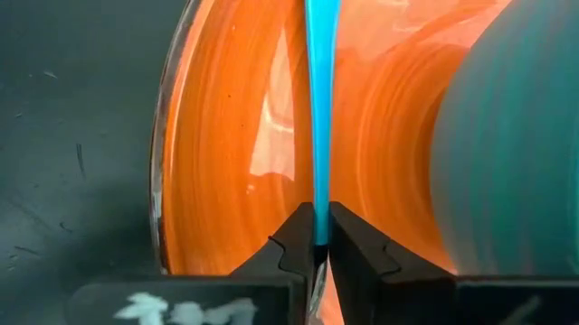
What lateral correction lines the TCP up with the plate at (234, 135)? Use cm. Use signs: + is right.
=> -2.8
